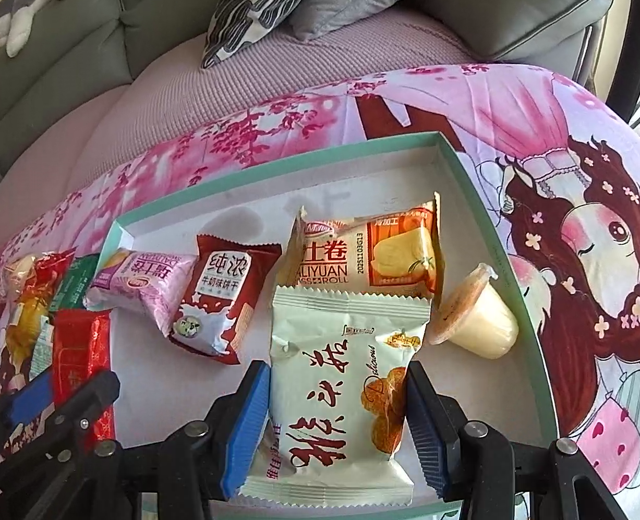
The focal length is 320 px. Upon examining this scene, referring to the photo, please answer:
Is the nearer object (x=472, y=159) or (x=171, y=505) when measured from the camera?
(x=171, y=505)

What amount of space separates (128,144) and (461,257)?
459 millimetres

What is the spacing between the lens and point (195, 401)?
174 mm

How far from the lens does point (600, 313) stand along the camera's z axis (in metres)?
0.14

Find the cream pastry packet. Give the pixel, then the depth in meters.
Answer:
(341, 385), 0.105 meters

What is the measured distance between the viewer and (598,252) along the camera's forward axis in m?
0.16

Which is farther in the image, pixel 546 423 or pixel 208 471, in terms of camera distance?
pixel 546 423

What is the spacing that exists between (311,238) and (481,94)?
252mm

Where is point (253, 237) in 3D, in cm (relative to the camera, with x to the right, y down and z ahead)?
(-4.8, -1.6, 22.9)

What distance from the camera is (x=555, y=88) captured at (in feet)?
0.85

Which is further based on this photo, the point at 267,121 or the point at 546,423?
the point at 267,121

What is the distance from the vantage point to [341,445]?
94 millimetres

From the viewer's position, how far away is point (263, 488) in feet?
0.31

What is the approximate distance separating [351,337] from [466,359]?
3.13 inches

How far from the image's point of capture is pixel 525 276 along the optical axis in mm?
167

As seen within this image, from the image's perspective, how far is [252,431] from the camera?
0.09m

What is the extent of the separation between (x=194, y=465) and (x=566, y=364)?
0.609ft

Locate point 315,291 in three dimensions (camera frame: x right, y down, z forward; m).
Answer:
(-0.002, 0.013, 0.127)
